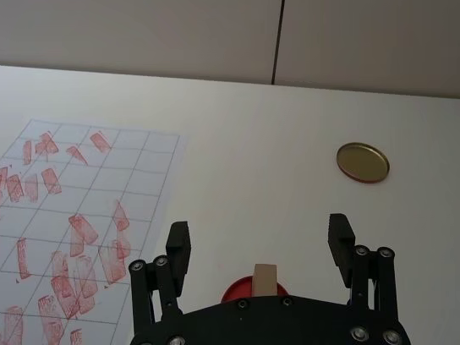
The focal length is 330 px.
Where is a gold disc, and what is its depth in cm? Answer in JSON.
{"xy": [361, 161], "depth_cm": 42.1}
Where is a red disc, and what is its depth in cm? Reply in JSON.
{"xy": [240, 289], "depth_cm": 29.5}
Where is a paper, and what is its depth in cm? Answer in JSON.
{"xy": [75, 193], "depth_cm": 35.8}
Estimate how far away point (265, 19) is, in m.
0.48
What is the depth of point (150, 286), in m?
0.14
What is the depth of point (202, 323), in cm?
10.5
